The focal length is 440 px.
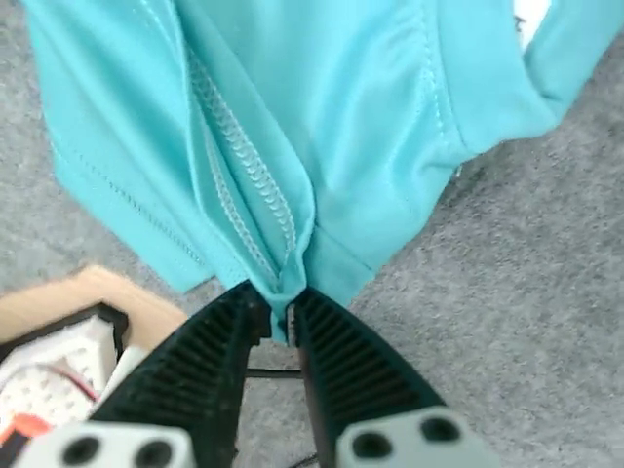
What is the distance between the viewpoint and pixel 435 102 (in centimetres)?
14.4

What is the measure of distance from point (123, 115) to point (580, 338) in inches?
8.26

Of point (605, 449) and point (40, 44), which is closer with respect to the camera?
point (40, 44)

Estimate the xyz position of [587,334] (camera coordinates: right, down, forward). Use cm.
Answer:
(12.6, 4.8, 19.9)

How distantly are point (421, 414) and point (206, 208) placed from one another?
0.319ft

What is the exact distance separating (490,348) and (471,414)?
0.04 m

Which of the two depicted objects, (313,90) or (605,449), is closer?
(313,90)

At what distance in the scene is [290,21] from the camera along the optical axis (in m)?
0.14

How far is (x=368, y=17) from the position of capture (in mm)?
138

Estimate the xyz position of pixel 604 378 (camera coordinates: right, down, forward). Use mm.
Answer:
(141, 71, 209)

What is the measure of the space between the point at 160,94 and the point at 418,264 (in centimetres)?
11.9

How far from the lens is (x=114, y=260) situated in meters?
0.19

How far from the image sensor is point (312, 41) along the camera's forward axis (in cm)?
14.3

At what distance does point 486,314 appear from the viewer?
0.639 ft

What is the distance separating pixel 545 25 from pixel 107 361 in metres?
0.21

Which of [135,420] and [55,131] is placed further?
[55,131]

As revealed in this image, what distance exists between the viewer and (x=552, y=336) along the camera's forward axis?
0.654ft

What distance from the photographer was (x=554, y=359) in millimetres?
204

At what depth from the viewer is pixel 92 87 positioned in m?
0.14

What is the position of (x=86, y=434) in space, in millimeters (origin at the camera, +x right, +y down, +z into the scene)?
(-37, 35, 75)

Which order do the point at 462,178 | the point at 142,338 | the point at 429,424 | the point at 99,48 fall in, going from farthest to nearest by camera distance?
the point at 142,338
the point at 462,178
the point at 99,48
the point at 429,424

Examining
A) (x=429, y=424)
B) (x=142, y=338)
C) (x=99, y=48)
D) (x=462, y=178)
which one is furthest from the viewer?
(x=142, y=338)

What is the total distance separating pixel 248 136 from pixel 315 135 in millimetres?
23
